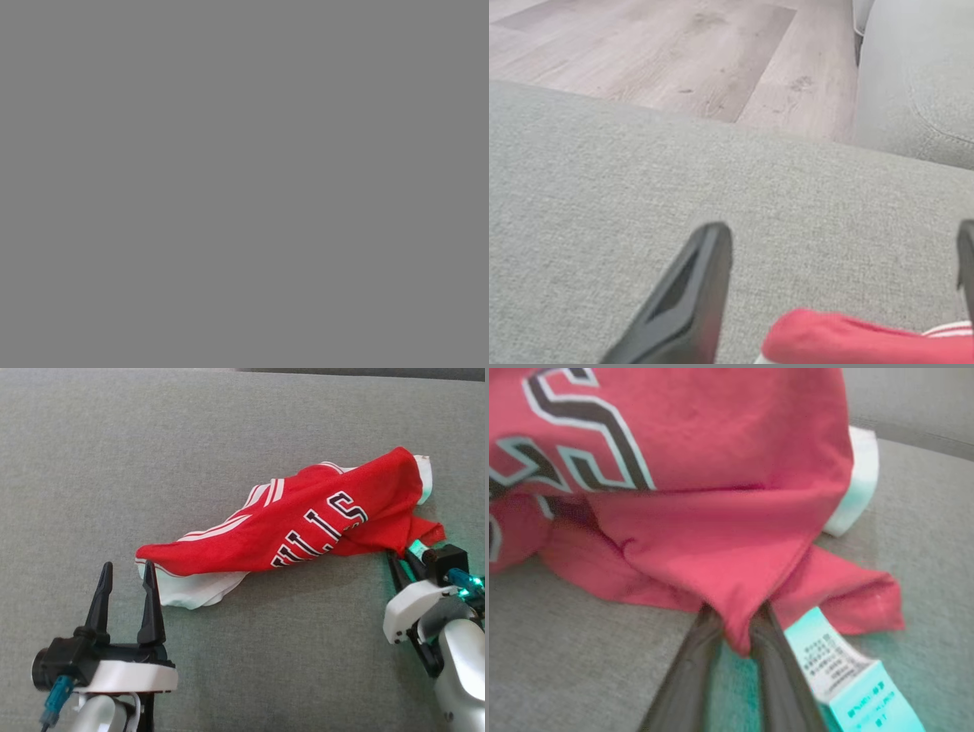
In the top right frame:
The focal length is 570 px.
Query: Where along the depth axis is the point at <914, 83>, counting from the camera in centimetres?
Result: 68.9 cm
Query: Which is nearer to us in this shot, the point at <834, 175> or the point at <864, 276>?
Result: The point at <864, 276>
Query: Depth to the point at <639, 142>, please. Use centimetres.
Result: 38.4 cm
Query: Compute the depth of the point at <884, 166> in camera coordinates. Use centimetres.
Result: 39.5 cm
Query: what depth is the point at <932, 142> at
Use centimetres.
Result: 58.5 cm
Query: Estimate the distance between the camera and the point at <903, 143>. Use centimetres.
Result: 61.5 cm
